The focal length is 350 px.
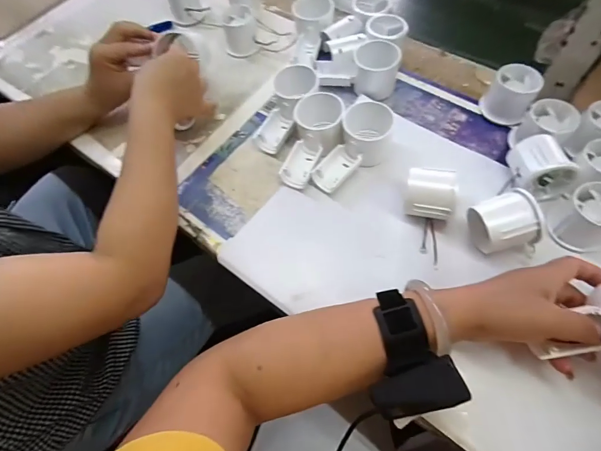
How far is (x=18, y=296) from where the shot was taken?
0.269 meters

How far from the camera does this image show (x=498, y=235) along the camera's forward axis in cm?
33.3

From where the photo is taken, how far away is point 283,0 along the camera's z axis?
62.1 cm

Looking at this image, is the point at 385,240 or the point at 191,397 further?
the point at 385,240

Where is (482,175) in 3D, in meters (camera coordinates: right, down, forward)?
(0.207, -0.056, 0.398)

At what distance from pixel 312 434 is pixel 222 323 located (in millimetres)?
250

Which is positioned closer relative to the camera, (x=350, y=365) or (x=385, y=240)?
(x=350, y=365)

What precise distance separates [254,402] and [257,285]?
122 mm

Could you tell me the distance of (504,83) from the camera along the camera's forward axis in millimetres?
441

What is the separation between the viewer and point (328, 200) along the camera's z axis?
0.423m

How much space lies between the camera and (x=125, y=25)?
443mm

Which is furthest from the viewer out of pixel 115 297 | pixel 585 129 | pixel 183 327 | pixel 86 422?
pixel 183 327

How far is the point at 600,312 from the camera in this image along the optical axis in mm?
278

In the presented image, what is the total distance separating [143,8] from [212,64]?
22.2 cm

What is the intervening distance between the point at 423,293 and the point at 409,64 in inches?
14.55

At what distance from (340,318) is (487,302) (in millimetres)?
120

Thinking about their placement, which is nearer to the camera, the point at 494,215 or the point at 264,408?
the point at 264,408

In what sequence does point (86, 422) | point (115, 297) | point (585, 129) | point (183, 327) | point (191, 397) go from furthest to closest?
1. point (183, 327)
2. point (86, 422)
3. point (585, 129)
4. point (115, 297)
5. point (191, 397)

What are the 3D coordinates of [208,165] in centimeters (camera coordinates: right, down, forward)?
(-11.9, -7.7, 46.0)

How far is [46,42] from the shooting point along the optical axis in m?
0.625

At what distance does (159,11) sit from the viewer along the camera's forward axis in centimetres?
63.6

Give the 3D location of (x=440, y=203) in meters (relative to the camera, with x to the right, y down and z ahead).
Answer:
(0.143, -0.023, 0.358)

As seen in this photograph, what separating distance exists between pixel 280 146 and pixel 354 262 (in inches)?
6.81
